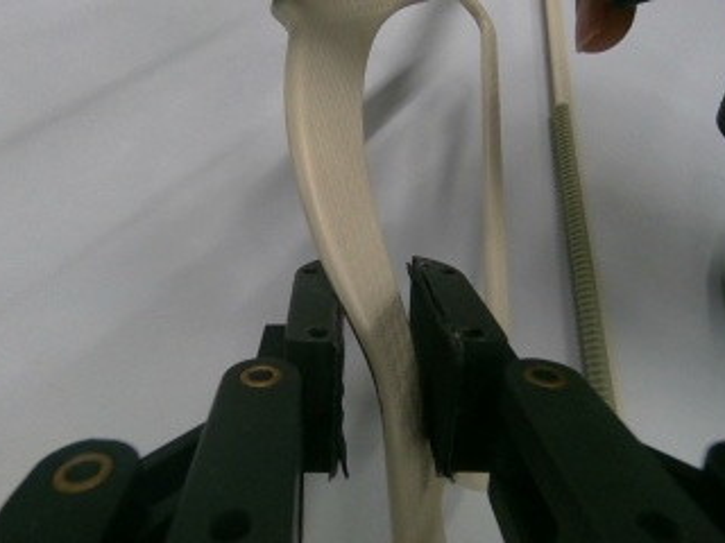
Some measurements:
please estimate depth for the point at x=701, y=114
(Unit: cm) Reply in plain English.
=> The point at x=701, y=114 appears at a camera distance of 23.3 centimeters.
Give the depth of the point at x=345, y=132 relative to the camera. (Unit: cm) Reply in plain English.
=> From the viewpoint of this photo, the point at x=345, y=132 is 8.3 centimeters away.
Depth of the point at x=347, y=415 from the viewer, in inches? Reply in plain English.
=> The z-distance from the camera to the point at x=347, y=415 is 4.5 inches.
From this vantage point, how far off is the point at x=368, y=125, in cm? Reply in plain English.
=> The camera is separated from the point at x=368, y=125 by 16.6 centimeters.
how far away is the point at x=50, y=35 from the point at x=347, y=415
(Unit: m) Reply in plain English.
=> The point at x=50, y=35 lies at a distance from the point at x=347, y=415 of about 0.144 meters.
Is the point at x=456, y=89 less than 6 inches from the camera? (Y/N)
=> N
